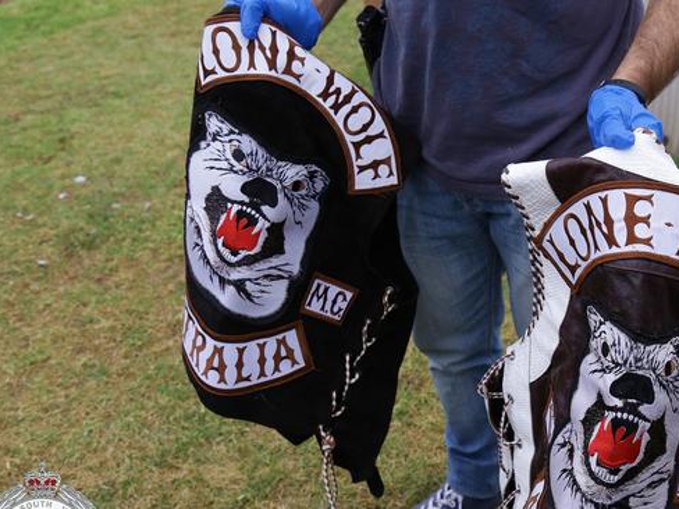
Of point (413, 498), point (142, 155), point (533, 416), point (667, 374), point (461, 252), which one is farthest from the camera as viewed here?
point (142, 155)

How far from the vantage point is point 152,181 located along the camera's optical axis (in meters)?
4.34

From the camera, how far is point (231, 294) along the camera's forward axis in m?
1.61

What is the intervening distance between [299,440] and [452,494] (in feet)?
2.05

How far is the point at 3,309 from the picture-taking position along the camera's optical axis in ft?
11.4

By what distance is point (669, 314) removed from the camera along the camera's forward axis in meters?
1.18

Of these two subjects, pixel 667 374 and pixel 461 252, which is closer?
pixel 667 374

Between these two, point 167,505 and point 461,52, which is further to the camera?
point 167,505

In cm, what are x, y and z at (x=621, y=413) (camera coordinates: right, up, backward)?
(38, -22, -123)

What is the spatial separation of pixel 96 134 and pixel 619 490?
162 inches

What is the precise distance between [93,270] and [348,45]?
2737 millimetres

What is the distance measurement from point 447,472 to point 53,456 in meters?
1.15

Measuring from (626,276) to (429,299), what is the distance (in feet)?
2.50

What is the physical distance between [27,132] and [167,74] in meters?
1.04

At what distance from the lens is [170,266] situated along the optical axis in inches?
144

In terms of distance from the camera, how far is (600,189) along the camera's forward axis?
1.22 meters

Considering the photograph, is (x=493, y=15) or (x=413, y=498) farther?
(x=413, y=498)

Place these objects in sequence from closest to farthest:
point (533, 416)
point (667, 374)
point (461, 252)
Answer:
point (667, 374), point (533, 416), point (461, 252)

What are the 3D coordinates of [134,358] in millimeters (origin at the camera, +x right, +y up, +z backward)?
(-692, -350, -3123)

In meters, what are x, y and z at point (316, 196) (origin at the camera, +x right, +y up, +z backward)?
(-0.04, 0.10, -1.60)

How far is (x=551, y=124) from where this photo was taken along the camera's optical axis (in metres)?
1.58

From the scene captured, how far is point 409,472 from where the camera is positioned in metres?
2.54

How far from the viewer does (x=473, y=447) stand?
213 cm
